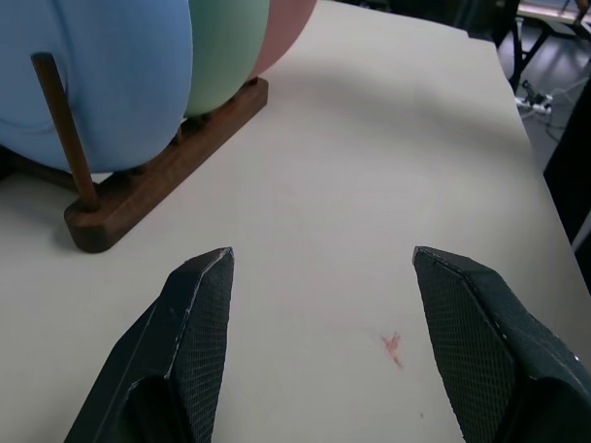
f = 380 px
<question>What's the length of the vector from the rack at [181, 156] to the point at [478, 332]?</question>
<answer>22.4 centimeters.</answer>
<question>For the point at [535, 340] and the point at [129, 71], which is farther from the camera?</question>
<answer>The point at [129, 71].</answer>
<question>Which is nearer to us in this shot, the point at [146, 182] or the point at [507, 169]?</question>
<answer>The point at [146, 182].</answer>
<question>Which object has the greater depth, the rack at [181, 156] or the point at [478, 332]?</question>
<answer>The rack at [181, 156].</answer>
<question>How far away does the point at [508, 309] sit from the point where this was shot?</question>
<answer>6.8 centimeters.</answer>
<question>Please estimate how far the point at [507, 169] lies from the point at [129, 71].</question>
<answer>30.1 centimeters.</answer>
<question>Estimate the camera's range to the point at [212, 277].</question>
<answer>8.3 centimeters.</answer>
